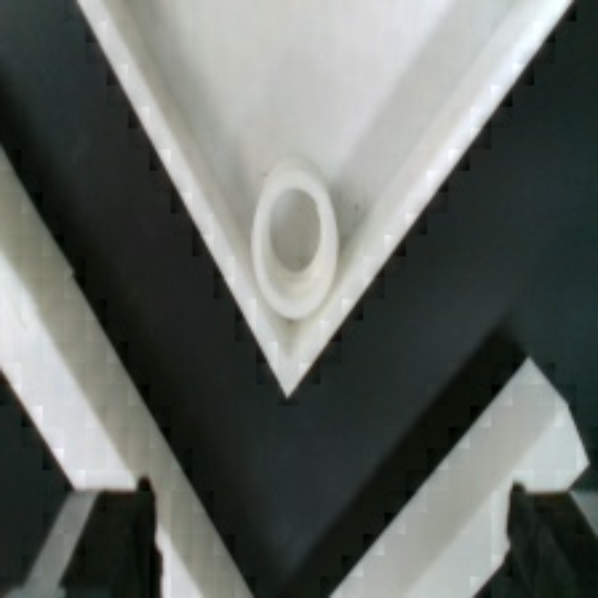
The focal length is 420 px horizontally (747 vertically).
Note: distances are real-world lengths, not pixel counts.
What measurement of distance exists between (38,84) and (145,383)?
0.272 ft

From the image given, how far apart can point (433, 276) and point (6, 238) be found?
0.176 meters

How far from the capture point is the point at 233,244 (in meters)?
0.162

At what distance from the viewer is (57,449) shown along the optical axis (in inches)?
6.73

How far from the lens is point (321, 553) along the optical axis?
21.4 cm

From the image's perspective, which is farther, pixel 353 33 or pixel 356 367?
pixel 356 367

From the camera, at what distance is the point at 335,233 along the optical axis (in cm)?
16.0

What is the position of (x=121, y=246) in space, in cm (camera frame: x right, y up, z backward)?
(-8.0, 1.2, -18.5)

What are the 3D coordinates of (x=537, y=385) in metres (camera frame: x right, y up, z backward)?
(0.105, -0.023, -0.189)

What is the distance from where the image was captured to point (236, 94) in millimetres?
175

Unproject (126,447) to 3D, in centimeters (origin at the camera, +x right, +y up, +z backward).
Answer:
(-7.3, -3.6, -17.5)

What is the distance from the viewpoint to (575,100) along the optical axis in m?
0.183

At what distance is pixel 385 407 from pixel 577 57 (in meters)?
0.119

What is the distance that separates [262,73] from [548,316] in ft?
0.477

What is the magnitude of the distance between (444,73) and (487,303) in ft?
0.207

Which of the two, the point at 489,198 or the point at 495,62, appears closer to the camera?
the point at 495,62

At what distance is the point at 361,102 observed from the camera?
0.177m

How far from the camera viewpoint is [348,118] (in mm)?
178

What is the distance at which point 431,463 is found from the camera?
0.208 metres

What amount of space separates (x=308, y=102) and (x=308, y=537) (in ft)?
0.392

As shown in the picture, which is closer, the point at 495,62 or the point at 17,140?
the point at 495,62
